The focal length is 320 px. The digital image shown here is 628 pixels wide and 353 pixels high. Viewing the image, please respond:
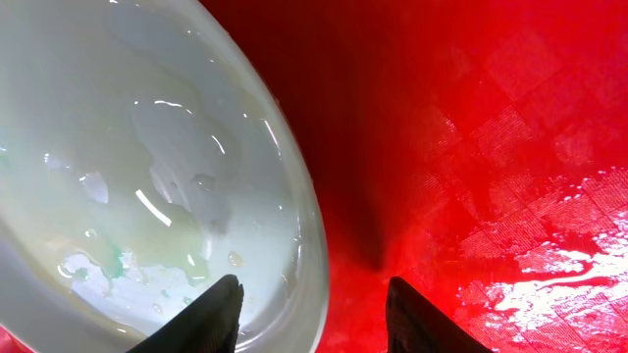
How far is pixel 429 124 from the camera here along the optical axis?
8.6cm

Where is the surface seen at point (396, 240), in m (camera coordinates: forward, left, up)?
(0.101, -0.027, -0.021)

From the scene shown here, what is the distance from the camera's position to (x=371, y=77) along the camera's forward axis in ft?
0.282

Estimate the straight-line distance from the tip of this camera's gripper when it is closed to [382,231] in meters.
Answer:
0.029

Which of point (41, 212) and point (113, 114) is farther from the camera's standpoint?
point (41, 212)

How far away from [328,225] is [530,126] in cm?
6.3

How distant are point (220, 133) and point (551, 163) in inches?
3.54

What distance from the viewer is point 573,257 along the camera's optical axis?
0.088 m

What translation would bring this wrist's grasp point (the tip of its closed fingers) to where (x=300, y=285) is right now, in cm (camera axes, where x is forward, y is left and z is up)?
(1.2, 0.3, -0.2)

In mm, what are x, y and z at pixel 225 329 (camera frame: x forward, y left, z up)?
(83, 22, -40)

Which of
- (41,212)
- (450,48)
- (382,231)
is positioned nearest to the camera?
(450,48)

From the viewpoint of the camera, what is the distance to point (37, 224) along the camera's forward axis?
5.58 inches

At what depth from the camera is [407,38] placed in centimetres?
8.0

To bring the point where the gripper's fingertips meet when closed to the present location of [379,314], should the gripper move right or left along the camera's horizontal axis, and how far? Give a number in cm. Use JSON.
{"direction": "right", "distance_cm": 2.5}

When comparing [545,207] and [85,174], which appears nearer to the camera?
[545,207]

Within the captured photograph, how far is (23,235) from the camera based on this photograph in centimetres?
15.0

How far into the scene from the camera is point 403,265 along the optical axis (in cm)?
10.4

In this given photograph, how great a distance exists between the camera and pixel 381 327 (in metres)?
0.116

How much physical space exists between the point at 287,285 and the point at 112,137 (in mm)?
79

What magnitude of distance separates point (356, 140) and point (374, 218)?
1.01 inches

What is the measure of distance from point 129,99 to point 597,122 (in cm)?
12.8

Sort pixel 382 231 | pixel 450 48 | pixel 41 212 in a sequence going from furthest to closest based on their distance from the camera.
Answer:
pixel 41 212 → pixel 382 231 → pixel 450 48

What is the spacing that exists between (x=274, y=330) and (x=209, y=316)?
0.059m

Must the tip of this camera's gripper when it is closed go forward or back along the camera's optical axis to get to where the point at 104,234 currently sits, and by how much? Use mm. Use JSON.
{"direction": "forward", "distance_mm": 35}

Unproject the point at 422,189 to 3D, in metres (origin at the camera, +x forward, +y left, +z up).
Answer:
(0.093, -0.033, -0.004)

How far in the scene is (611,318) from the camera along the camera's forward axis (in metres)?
0.091

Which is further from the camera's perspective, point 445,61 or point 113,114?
point 113,114
